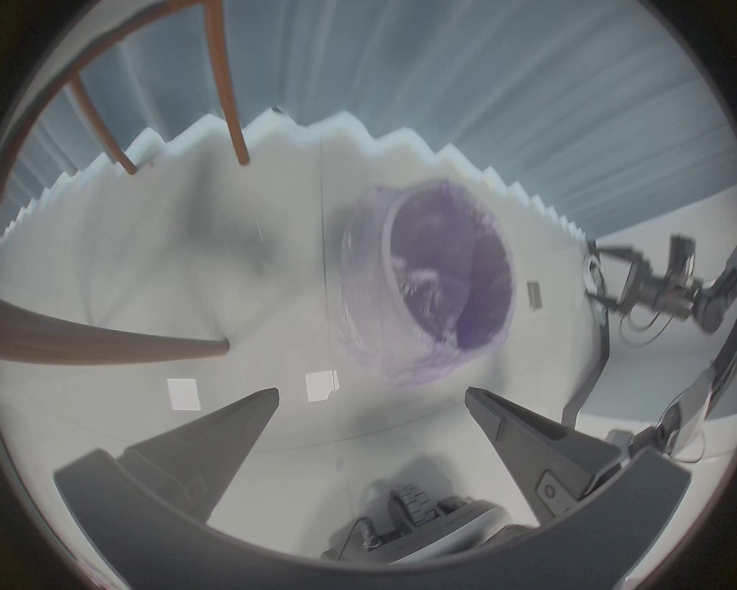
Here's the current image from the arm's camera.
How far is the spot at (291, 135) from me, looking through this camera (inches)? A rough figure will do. Approx. 16 inches.
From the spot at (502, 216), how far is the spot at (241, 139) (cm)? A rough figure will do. Approx. 87 centimeters.
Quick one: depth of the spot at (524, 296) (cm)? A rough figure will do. Approx. 64 centimeters.
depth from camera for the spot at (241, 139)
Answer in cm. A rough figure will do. Approx. 30 centimeters.
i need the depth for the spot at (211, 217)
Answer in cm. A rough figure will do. Approx. 34 centimeters.
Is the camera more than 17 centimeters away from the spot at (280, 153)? Yes.
